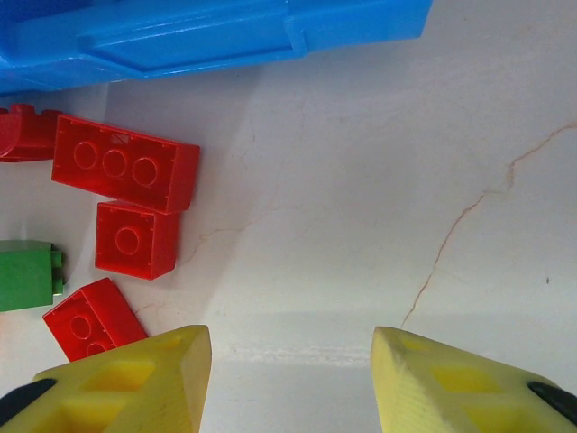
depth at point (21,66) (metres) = 0.122
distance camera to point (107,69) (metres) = 0.132
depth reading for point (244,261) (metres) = 0.173
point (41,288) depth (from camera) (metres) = 0.187
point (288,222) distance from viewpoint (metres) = 0.165
